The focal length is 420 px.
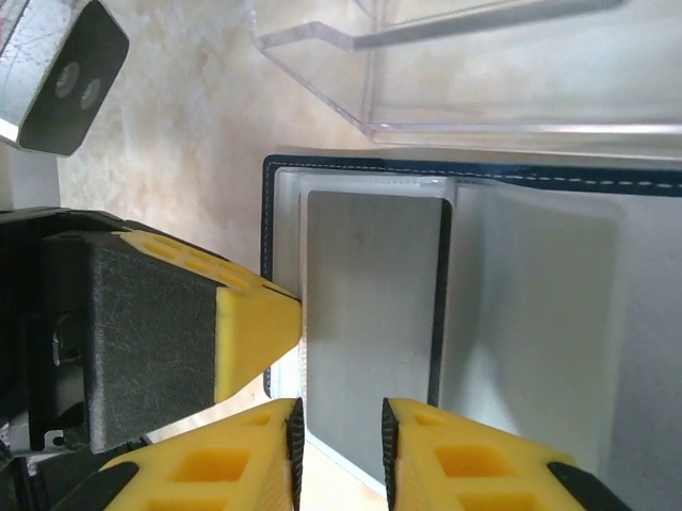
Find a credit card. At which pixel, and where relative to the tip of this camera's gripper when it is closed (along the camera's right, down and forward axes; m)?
(367, 309), offset (0.008, -0.019, 0.046)

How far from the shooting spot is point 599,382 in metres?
0.093

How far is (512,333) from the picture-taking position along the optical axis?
0.107 m

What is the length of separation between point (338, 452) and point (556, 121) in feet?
0.439

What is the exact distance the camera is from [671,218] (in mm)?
81

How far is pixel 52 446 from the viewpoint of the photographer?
11.8cm

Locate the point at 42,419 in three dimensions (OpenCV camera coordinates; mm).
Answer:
(-84, 45, 116)

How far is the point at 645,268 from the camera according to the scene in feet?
0.278

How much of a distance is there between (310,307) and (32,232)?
0.295 ft

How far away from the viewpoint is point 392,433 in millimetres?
82

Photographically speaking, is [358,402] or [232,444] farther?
[358,402]

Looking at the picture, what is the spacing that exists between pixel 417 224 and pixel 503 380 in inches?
1.92

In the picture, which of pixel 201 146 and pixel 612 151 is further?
pixel 201 146

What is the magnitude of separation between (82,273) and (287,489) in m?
0.077

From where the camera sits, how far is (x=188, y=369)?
118 millimetres

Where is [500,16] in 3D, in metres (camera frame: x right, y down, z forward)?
(0.038, -0.059, 0.100)

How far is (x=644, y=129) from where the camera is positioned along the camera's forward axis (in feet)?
0.270

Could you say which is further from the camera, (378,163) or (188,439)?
(378,163)
